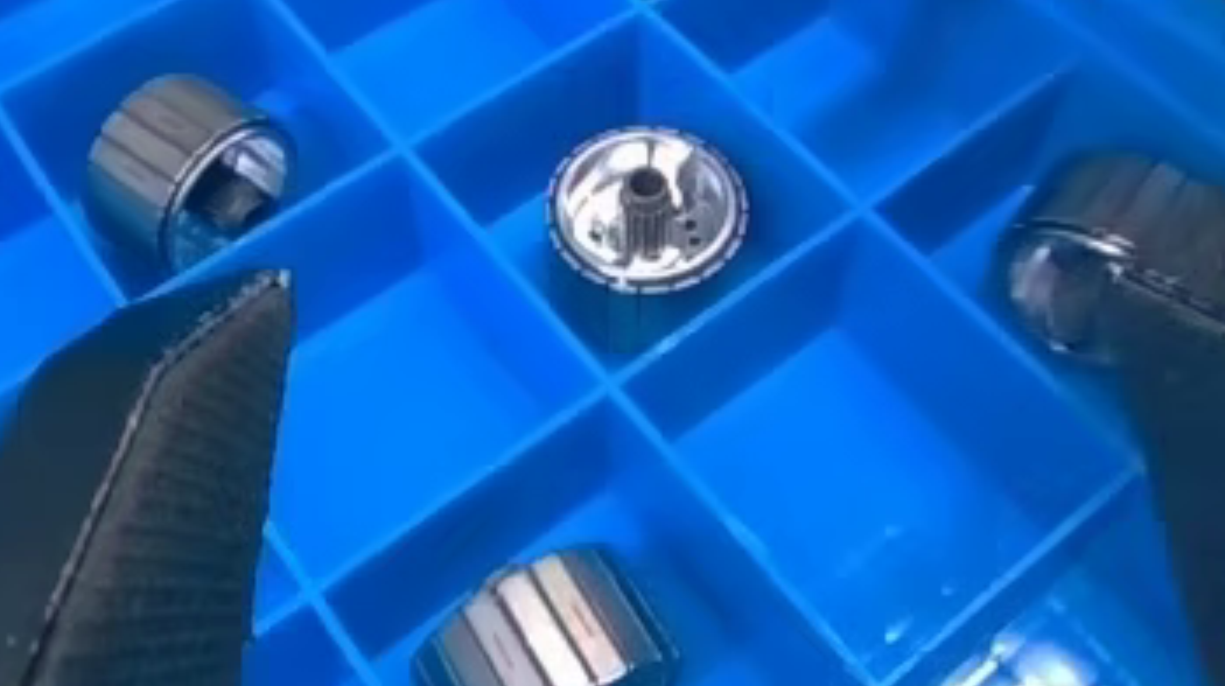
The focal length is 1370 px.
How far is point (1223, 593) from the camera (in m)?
0.086
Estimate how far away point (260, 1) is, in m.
0.251
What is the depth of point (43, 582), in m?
0.064
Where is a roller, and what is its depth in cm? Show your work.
Pixel: (649, 211)
Edge pixels: (567, 291), (710, 148)
Size in pixels = sqrt((710 - 567)**2 + (291 - 148)**2) = 202 px
Physical size ~ 3.5 cm
Depth = focal length * physical size / size in pixels = 1370 * 3.5 / 202 = 23.7 cm
